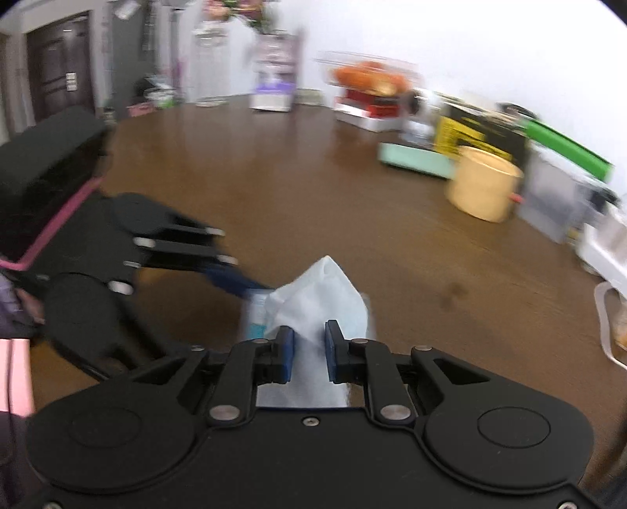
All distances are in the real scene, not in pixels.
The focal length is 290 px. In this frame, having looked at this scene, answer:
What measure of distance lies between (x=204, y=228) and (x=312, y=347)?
0.12 m

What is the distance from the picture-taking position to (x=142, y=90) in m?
1.86

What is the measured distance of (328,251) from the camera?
28.1cm

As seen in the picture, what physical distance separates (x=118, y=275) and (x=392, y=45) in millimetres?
760

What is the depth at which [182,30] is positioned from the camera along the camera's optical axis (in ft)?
4.48

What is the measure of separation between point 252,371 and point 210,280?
0.437ft

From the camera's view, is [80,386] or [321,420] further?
[80,386]

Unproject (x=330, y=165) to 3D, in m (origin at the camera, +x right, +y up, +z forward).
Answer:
(0.030, 0.146, 0.443)

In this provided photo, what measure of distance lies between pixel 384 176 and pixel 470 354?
0.30 m

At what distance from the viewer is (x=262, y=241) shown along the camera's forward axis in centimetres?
28.6

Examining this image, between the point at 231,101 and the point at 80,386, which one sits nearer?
the point at 80,386

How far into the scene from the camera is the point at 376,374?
74mm

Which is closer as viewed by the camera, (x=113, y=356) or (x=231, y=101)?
(x=113, y=356)

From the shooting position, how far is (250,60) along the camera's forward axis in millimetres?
1030

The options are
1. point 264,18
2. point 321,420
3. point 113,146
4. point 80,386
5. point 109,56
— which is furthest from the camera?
point 109,56

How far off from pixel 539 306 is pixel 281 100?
0.72 meters

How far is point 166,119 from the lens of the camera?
69.2cm

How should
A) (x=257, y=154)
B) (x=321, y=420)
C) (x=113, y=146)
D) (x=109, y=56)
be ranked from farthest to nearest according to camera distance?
(x=109, y=56), (x=113, y=146), (x=257, y=154), (x=321, y=420)

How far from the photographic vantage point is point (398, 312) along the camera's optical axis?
0.23 meters

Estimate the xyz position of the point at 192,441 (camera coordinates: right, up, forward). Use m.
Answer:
(-0.023, -0.035, 0.045)

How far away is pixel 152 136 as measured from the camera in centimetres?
56.5

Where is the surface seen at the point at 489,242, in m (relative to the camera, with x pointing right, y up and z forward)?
(0.219, 0.019, 0.313)

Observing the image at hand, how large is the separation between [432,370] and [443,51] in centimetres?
69.2
